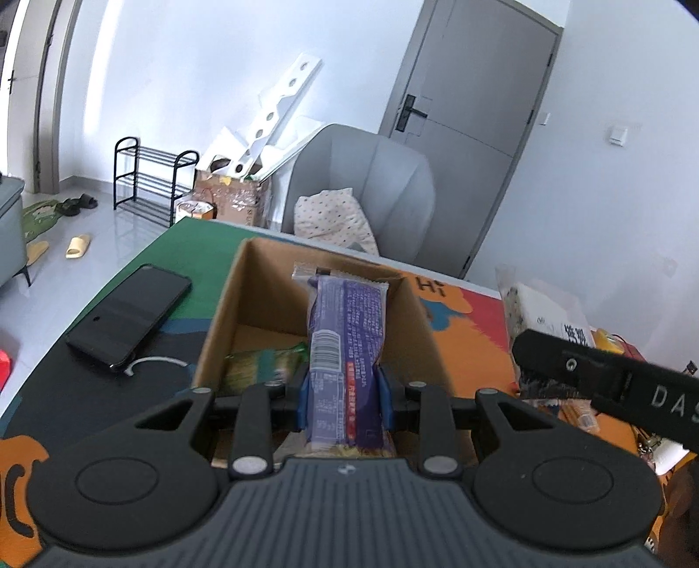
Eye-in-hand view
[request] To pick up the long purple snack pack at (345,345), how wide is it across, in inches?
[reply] Probably around 1.2 inches.
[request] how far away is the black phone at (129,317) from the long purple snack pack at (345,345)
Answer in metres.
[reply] Straight line: 0.246 metres.
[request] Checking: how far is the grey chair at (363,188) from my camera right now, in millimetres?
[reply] 1040 millimetres, roughly.
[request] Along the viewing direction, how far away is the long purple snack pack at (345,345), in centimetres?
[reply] Looks like 14.4 centimetres.
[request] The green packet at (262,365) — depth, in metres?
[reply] 0.222 metres or so.
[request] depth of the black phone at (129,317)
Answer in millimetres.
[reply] Maybe 268 millimetres.
